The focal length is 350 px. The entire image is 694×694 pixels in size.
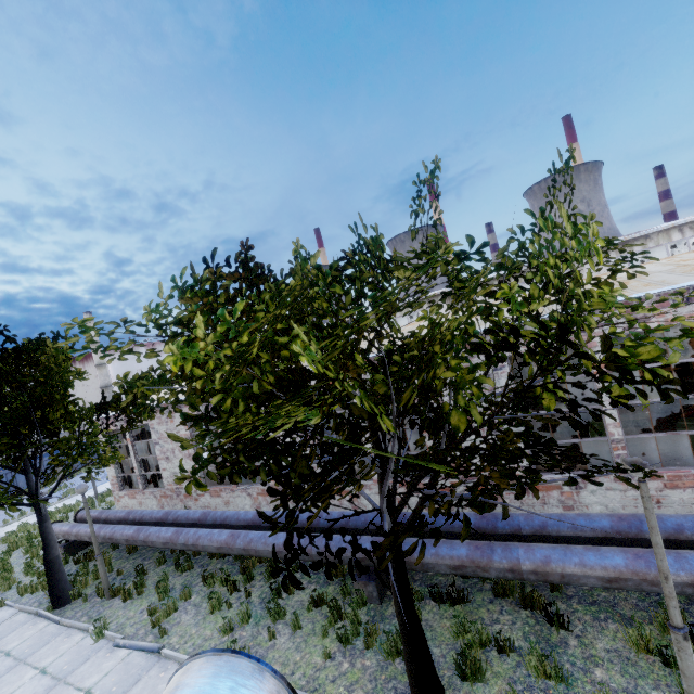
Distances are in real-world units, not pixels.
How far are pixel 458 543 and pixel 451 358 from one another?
4.85 metres

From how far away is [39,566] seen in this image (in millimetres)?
13656

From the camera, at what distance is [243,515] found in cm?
1055

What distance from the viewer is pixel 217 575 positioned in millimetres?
9984

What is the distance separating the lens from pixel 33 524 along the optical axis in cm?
1853

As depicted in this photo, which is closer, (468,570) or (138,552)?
(468,570)

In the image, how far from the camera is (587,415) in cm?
1481

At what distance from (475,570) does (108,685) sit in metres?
7.70

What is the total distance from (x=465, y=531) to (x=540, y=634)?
4921 millimetres

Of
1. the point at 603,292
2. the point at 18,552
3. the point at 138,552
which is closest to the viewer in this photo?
the point at 603,292

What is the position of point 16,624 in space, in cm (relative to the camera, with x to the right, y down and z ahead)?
(-957, 803, 1005)

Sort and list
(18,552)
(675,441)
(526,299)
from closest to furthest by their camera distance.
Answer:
1. (526,299)
2. (675,441)
3. (18,552)

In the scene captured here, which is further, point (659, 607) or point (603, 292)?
point (659, 607)

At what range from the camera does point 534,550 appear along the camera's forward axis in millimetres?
6008

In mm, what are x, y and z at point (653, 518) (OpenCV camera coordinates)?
(3590, 2014, 4066)

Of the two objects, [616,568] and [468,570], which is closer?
[616,568]

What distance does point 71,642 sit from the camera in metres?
8.64

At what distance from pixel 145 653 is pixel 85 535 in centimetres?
726

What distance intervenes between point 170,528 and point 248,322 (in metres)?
10.0

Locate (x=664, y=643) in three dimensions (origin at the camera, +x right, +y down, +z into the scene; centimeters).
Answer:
(477, 446, 522)

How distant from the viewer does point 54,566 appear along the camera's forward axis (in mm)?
10406

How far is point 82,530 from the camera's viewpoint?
12914 mm

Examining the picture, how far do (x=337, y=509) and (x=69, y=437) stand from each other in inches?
315
